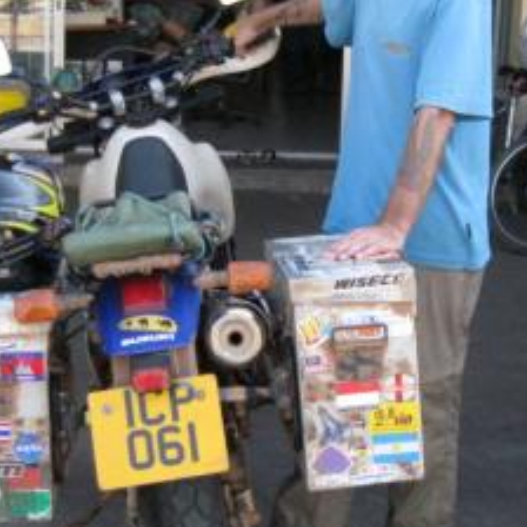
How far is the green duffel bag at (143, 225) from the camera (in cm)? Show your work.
Edges: (61, 241), (202, 225)
Real size ~ 30.3 cm
Size in the image = sqrt((202 - 61)**2 + (241 - 225)**2) = 142 px
Focal length ~ 1290 px
Depth = focal length * real size / size in the image = 1290 * 30.3 / 142 = 275.3 cm
